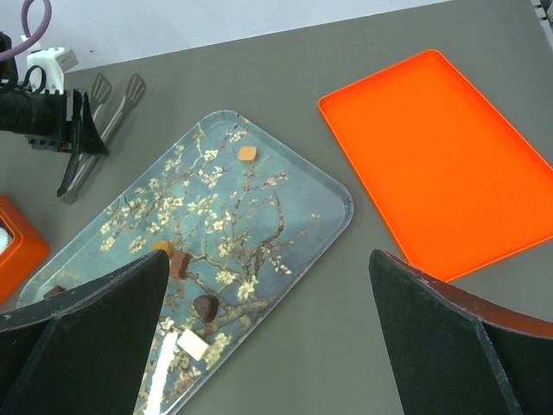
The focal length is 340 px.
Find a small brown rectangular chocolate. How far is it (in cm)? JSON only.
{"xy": [181, 258], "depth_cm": 46.2}
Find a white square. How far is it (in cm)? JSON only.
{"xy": [193, 345], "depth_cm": 40.3}
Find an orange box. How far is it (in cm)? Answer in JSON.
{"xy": [28, 250], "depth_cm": 51.4}
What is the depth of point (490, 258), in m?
0.383
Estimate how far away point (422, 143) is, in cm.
46.6
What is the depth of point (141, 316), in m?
0.118
